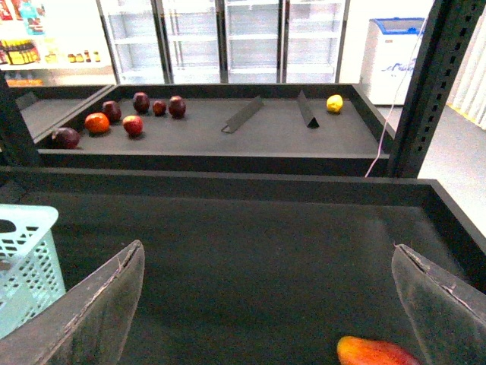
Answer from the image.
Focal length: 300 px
Along the direction of approach, how far does the orange-red fruit at 375,353 lie ahead of the tips? In centimeters, please.
17.8 centimeters.
How far vertically does the orange-red fruit at 375,353 sit from the gripper's forward line, in the gripper's own frame? In centimeters, please.
35.4 centimeters down.
Left or right of the claw is the orange-red fruit at 375,353?
Right.
